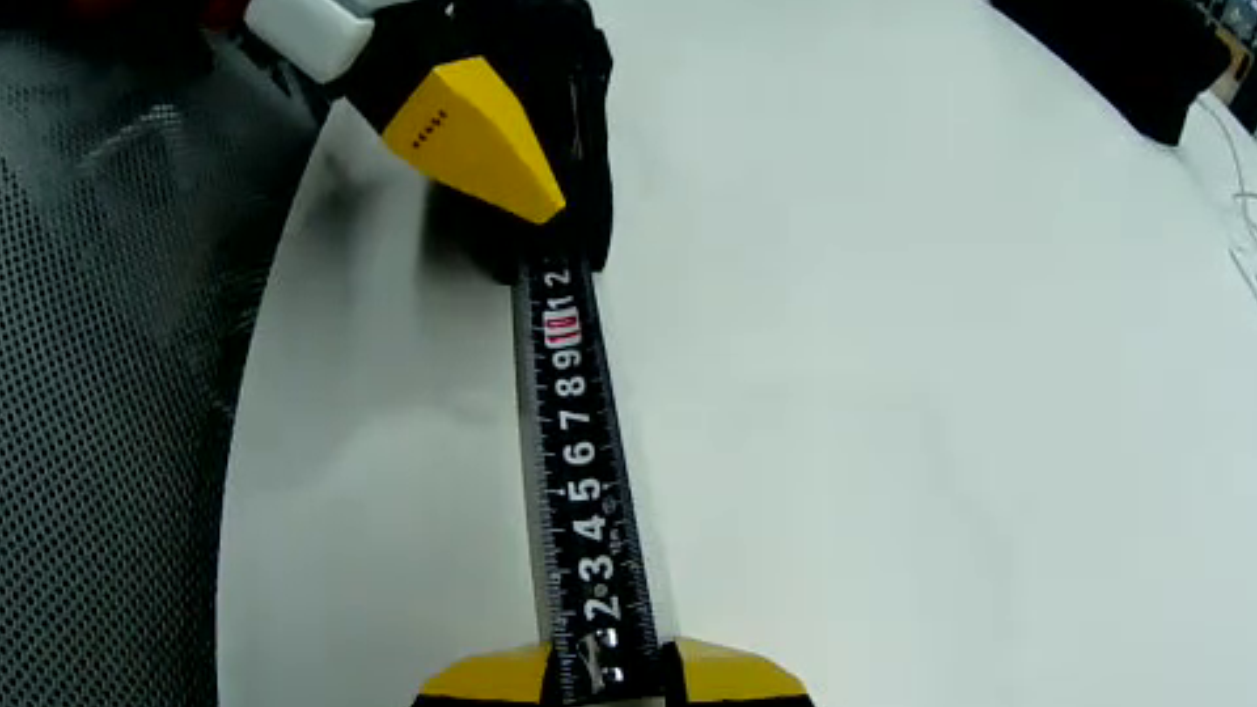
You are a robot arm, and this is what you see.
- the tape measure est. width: 2 centimeters
